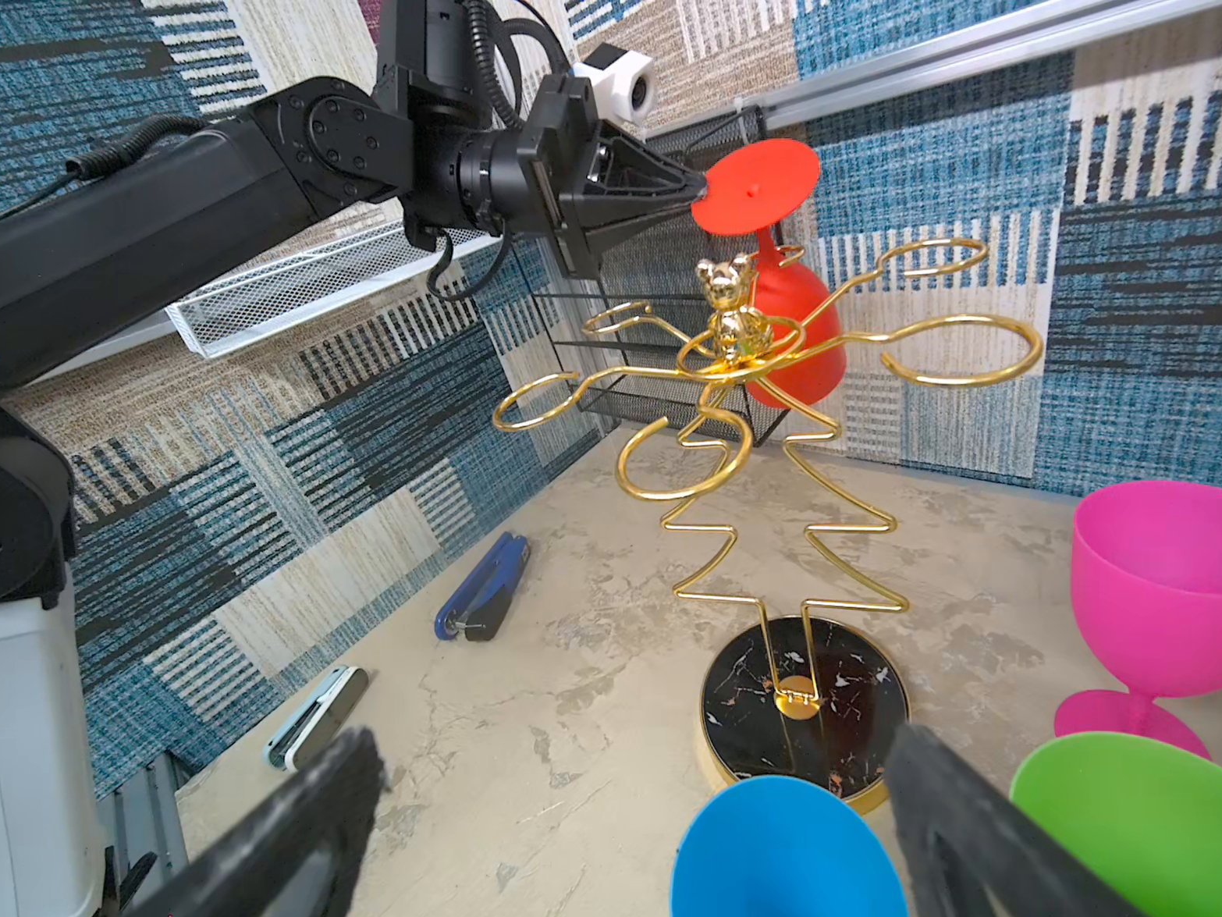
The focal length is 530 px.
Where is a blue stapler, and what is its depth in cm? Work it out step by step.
Pixel: (473, 613)
Opposite edges: (459, 633), (528, 545)
Size in the image = sqrt((528 - 459)**2 + (633 - 545)**2) = 112 px
Actual size ~ 13.0 cm
Depth = focal length * actual size / size in the image = 530 * 13.0 / 112 = 61.5 cm
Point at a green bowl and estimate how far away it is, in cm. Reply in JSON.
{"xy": [1170, 827], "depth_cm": 19.7}
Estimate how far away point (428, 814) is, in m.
0.441
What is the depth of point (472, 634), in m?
0.582
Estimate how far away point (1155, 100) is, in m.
0.378
